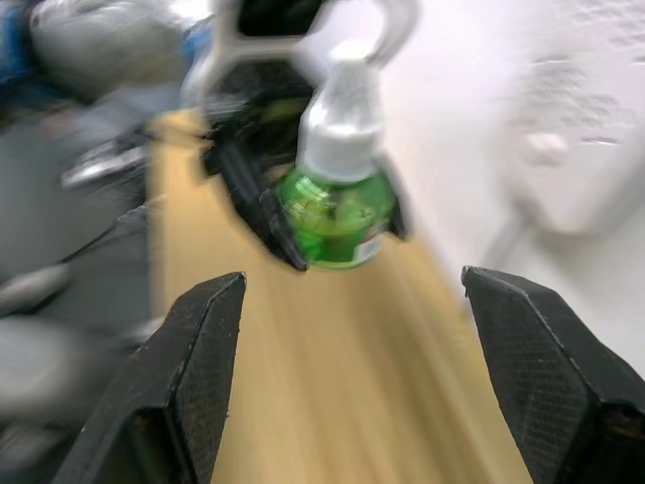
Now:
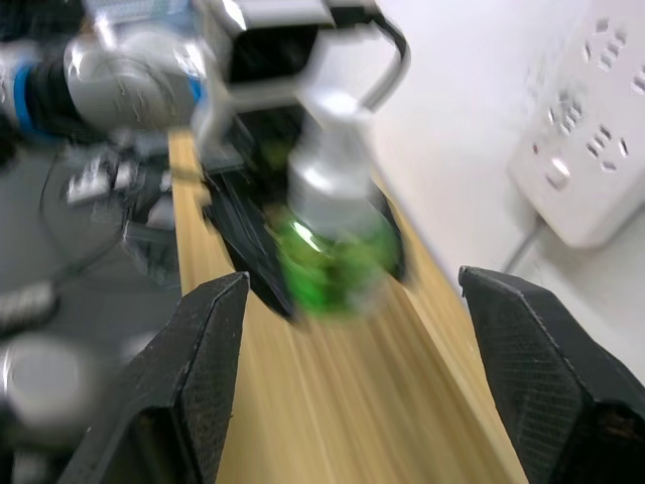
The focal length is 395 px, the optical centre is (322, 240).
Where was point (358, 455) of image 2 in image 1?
[337, 443]
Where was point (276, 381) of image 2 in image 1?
[258, 365]
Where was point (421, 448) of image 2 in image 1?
[403, 438]
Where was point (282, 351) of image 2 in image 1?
[267, 335]
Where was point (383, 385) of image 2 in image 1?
[368, 374]
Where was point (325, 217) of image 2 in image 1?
moved
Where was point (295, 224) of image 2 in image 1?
moved
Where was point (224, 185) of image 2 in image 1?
moved
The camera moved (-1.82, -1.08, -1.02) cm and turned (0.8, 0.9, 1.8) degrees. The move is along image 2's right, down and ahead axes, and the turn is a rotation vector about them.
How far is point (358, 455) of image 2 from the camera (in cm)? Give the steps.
In image 1: (337, 443)
Lens distortion: small
With the camera's turn undone = (337, 443) rotated by (-0.8, -0.9, -1.8) degrees = (337, 449)
Shift in x = 337 - 358 = -21 px
Pixels from centre = 337 - 322 = 15 px
Depth = (focal length × move right - pixels from centre × move ahead) / shift = (395 × (-1.82) - 15 × (-1.02)) / (-21) = (-718.9 - (-15.3)) / (-21) = -703.6 / (-21) = 33.5 cm
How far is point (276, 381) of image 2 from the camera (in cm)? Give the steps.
In image 1: (258, 365)
Lens distortion: small
With the camera's turn undone = (258, 365) rotated by (-0.8, -0.9, -1.8) degrees = (255, 373)
Shift in x = 255 - 276 = -21 px
Pixels from centre = 255 - 322 = -67 px
Depth = (focal length × move right - pixels from centre × move ahead) / shift = (395 × (-1.82) - (-67) × (-1.02)) / (-21) = (-718.9 - 68.34) / (-21) = -787.24 / (-21) = 37.5 cm
